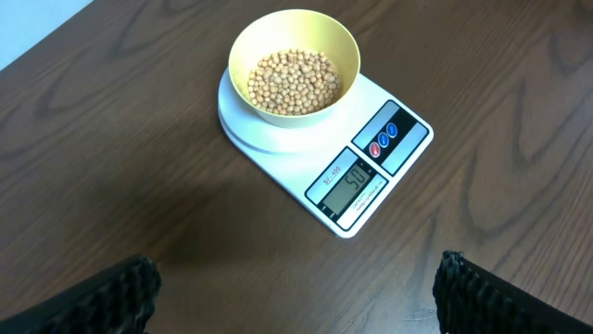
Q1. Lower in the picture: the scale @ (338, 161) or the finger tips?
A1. the finger tips

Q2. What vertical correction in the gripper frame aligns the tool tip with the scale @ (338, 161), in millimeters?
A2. down: 55

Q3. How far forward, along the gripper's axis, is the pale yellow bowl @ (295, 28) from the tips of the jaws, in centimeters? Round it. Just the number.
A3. 26

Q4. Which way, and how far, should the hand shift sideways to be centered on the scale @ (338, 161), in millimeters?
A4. right: 40

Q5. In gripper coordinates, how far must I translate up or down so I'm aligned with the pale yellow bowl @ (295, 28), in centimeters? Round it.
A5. up: 6

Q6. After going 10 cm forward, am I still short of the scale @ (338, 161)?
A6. yes

